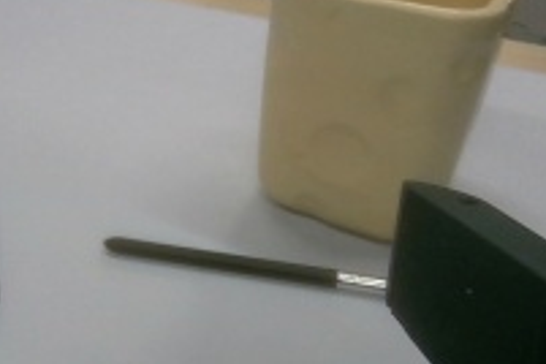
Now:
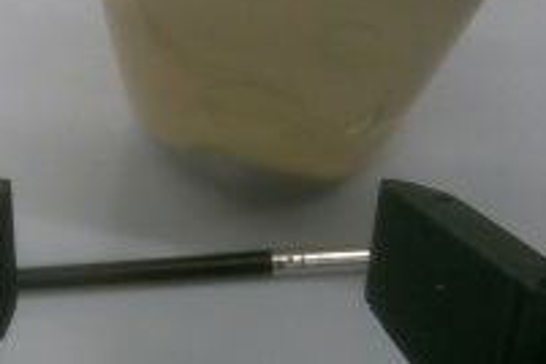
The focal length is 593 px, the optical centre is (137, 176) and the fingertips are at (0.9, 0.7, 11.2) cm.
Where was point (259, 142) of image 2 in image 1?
[341, 187]
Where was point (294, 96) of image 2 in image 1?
[368, 136]
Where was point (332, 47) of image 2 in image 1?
[392, 91]
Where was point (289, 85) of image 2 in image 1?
[365, 124]
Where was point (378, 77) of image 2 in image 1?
[419, 118]
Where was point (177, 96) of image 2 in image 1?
[295, 142]
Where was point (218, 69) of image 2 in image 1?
[324, 113]
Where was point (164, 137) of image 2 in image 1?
[277, 190]
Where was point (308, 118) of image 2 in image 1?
[375, 157]
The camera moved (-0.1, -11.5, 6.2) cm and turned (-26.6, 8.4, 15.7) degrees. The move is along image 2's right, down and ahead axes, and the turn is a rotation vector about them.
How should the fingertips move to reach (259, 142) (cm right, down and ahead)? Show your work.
Match in image 1: (341, 187)
Lens distortion: small
With the camera's turn undone = (341, 187) rotated by (26.6, -8.4, -15.7) degrees = (221, -150)
Parallax in y = -150 - 142 = -292 px
Pixels from centre = -150 - 176 = -326 px
Depth = (focal length * move down - pixels from centre * move ahead) / parallax = (593 * (-11.5) - (-326) * 6.2) / (-292) = (-6819.5 - (-2021.2)) / (-292) = -4798.3 / (-292) = 16.4 cm
Right of the camera = (x - centre x) * depth / focal length = (259 - 137) * 16.4 / 593 = 3.4 cm
Down from the camera = (y - centre y) * depth / focal length = (142 - 176) * 16.4 / 593 = -0.9 cm
Offset = (right, down, depth) - fingertips = (3.4, -0.9, 16.4) - (0.9, 0.7, 11.2) = (2.5, -1.6, 5.2) cm
Between the fingers? no
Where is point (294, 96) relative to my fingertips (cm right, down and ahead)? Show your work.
Match in image 1: (368, 136)
Lens distortion: small
With the camera's turn undone = (368, 136) rotated by (26.6, -8.4, -15.7) degrees = (241, -222)
Parallax in y = -222 - 96 = -318 px
Pixels from centre = -222 - 176 = -398 px
Depth = (focal length * move down - pixels from centre * move ahead) / parallax = (593 * (-11.5) - (-398) * 6.2) / (-318) = (-6819.5 - (-2467.6)) / (-318) = -4351.9 / (-318) = 13.7 cm
Right of the camera = (x - centre x) * depth / focal length = (294 - 137) * 13.7 / 593 = 3.6 cm
Down from the camera = (y - centre y) * depth / focal length = (96 - 176) * 13.7 / 593 = -1.8 cm
Offset = (right, down, depth) - fingertips = (3.6, -1.8, 13.7) - (0.9, 0.7, 11.2) = (2.7, -2.5, 2.5) cm
Between the fingers? no
